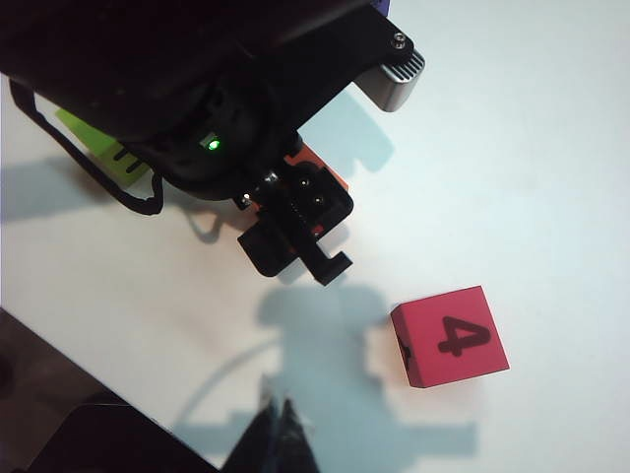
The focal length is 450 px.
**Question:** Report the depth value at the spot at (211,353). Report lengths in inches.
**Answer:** Roughly 12.3 in.

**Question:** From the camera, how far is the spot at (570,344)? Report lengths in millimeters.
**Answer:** It's roughly 308 mm from the lens.

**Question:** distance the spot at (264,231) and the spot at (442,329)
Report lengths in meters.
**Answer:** They're about 0.122 m apart.

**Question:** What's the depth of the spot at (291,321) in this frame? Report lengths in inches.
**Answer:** The camera is 12.5 in from the spot at (291,321).

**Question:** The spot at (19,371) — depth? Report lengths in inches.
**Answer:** It's roughly 42.0 in from the lens.

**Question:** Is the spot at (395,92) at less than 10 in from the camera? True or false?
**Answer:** true

